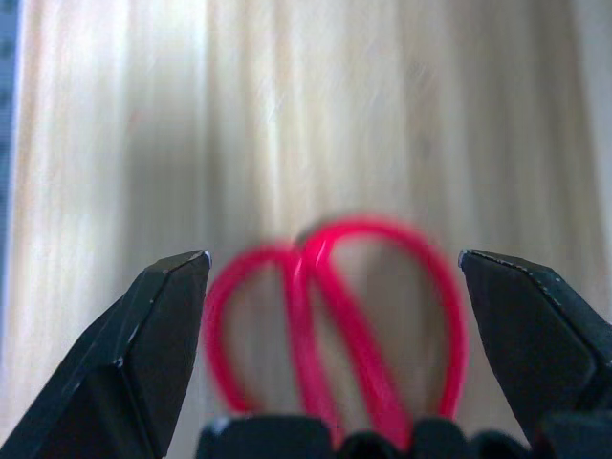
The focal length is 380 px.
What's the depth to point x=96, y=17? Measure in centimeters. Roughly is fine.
About 17 centimeters
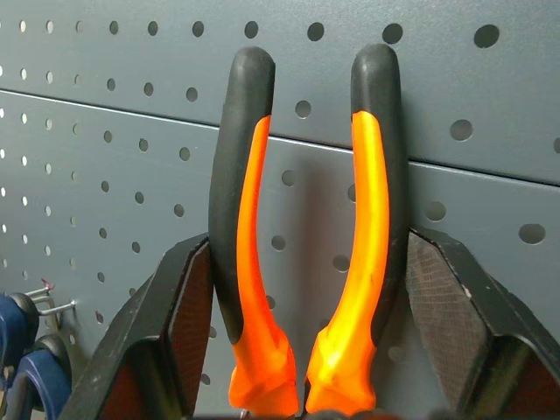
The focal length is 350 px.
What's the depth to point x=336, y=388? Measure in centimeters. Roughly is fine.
About 8 centimeters
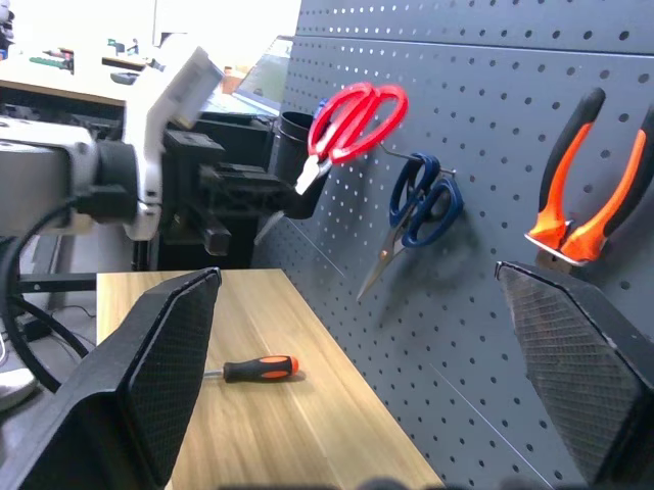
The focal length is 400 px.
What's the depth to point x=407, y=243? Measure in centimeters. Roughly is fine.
About 37 centimeters
